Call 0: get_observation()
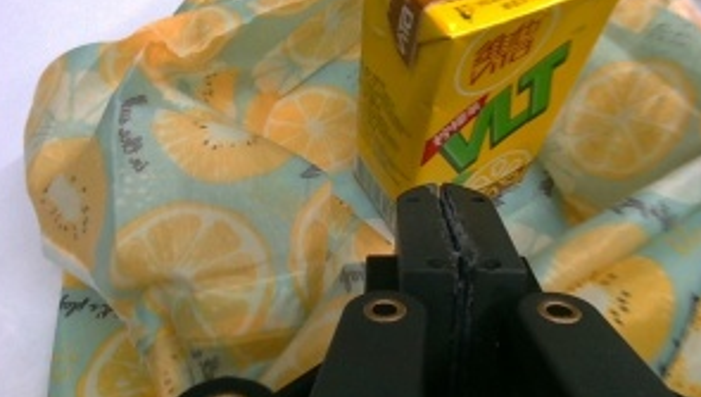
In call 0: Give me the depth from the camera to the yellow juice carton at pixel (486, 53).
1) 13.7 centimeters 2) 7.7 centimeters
1

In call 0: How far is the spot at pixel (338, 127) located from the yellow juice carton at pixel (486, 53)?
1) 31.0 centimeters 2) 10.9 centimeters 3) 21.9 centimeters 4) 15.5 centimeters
2

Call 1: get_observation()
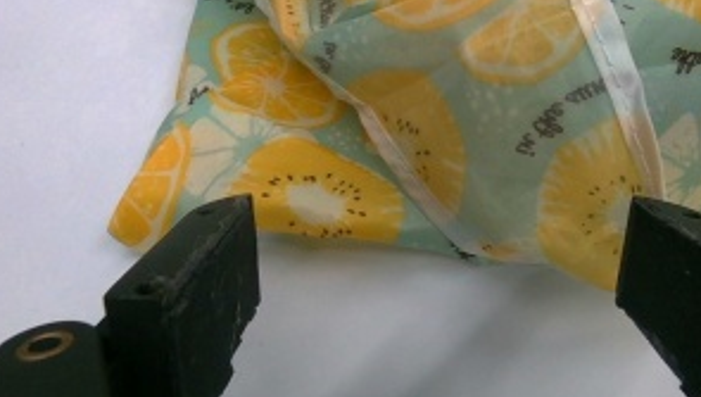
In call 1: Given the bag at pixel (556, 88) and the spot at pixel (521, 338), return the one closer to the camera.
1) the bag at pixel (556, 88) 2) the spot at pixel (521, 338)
1

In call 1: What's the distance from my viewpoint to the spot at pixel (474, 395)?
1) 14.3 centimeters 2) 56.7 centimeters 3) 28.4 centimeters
1

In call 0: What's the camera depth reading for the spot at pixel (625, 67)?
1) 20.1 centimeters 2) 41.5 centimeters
1

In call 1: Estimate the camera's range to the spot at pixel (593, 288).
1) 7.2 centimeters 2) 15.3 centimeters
2

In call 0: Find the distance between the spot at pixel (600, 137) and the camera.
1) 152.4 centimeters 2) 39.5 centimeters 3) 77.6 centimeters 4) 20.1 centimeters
4

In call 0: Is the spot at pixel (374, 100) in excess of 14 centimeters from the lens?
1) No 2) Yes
2

